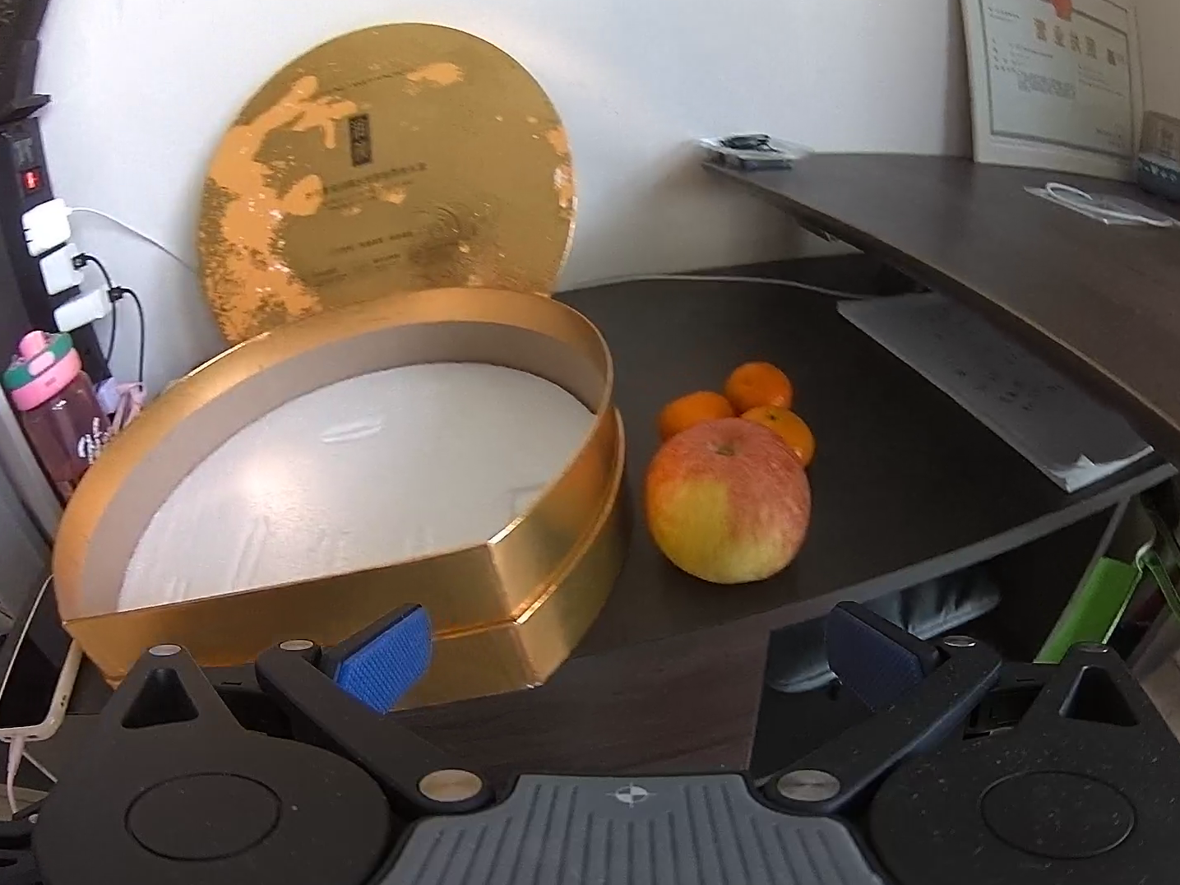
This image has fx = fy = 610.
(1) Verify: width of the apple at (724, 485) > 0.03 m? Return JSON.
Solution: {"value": true}
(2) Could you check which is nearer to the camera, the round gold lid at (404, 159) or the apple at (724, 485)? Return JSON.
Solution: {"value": "apple"}
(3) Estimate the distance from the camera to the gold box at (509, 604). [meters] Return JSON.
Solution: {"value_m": 0.226}
